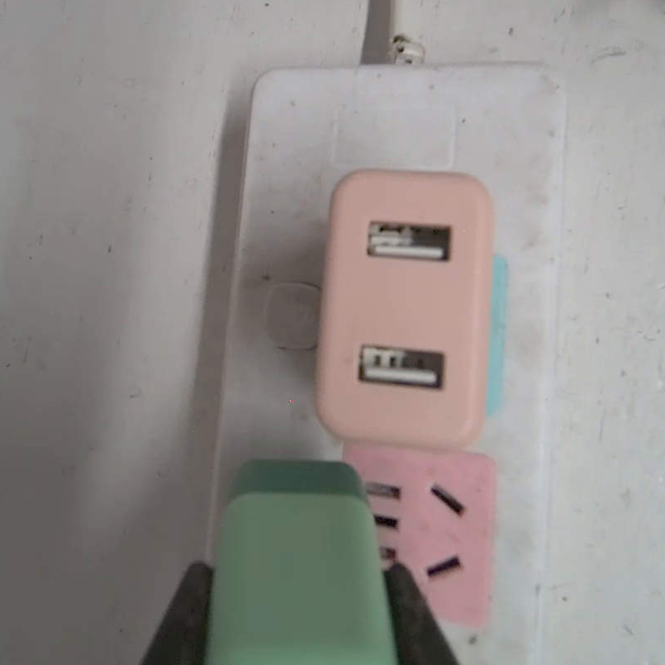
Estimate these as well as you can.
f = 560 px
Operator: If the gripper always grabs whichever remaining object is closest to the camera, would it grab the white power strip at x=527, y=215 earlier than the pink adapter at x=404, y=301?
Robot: no
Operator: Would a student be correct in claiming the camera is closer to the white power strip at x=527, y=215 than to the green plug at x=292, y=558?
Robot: no
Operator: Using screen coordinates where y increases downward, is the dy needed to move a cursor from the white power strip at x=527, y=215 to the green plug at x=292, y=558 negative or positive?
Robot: positive
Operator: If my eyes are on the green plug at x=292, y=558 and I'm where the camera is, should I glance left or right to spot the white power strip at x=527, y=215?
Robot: right
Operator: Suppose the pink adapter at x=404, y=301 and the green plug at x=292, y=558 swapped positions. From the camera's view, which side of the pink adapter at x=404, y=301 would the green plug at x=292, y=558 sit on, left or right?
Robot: right
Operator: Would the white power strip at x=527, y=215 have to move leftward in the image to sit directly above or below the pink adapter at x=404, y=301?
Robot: yes
